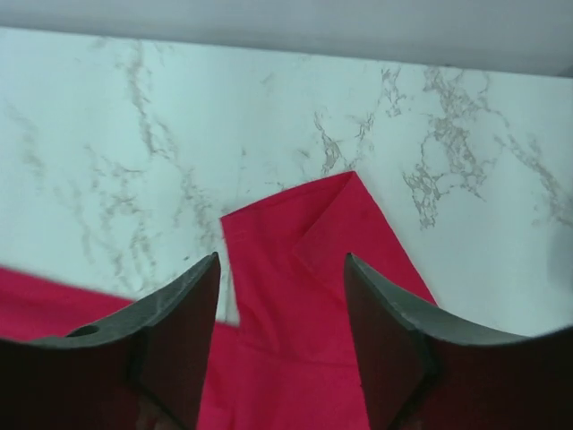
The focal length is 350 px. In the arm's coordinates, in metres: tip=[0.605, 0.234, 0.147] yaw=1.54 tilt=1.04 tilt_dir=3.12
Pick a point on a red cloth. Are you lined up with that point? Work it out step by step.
Red cloth: pixel (287, 363)
Spot straight below the gripper: (283, 271)
Error right in the picture ~ 0.002 m
Error up in the picture ~ -0.068 m
Picture right, in the arm's axes = (cos(yaw), sin(yaw)) = (cos(1.54), sin(1.54)) = (0.031, 1.000)
Picture up, in the arm's axes = (-sin(yaw), cos(yaw)) = (-1.000, 0.031)
Move = error right * picture right + error up * picture up = 0.002 * (0.031, 1.000) + (-0.068) * (-1.000, 0.031) = (0.068, 0.000) m
New position = tip + move = (0.605, 0.234) + (0.068, 0.000) = (0.673, 0.234) m
Length of the move = sqrt(0.068**2 + 0.000**2) = 0.068 m
Lined up (within 0.02 m)? 0.068 >= 0.02, so no
